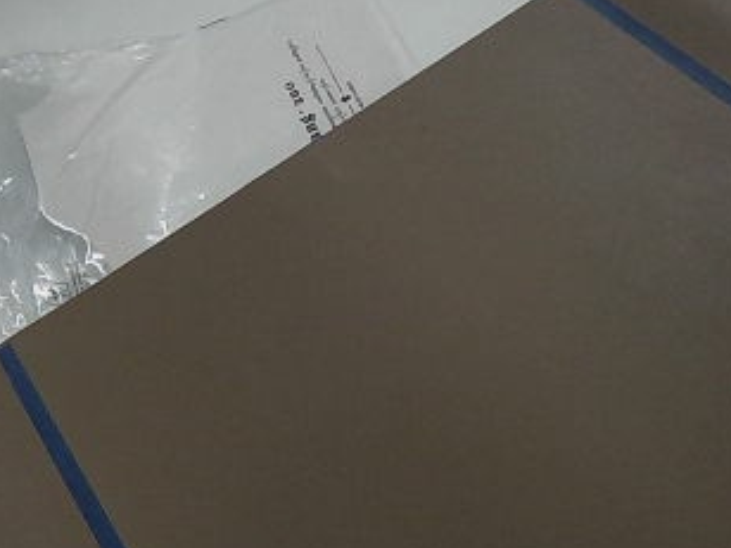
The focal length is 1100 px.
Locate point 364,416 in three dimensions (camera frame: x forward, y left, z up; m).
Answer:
(0.538, 0.001, -0.070)

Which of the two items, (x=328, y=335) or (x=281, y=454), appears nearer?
(x=281, y=454)

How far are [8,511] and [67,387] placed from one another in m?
0.072

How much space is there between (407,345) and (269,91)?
336mm

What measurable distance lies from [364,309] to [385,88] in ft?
0.919

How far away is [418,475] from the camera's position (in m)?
0.514

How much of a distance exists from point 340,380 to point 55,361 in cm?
16.2

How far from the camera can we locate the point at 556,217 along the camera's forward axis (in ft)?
1.919

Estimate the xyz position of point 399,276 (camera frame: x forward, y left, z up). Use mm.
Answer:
(582, -18, -1)

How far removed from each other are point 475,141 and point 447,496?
21.6cm

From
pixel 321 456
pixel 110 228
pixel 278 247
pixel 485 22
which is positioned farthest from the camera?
pixel 485 22

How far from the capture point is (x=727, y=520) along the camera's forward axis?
47.5 cm

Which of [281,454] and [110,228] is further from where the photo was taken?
[110,228]

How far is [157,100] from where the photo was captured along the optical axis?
0.837 m

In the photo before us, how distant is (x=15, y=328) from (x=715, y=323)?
421 mm

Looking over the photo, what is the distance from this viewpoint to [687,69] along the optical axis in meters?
0.626

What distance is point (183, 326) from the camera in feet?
1.940

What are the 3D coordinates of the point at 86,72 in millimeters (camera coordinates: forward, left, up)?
(856, 216, 156)

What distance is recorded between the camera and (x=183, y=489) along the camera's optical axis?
534mm

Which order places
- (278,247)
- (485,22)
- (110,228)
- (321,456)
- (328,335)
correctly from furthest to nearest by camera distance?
(485,22) > (110,228) > (278,247) > (328,335) > (321,456)

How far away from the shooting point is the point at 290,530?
510 mm

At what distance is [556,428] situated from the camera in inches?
20.30

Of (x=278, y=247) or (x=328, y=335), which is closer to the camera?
(x=328, y=335)
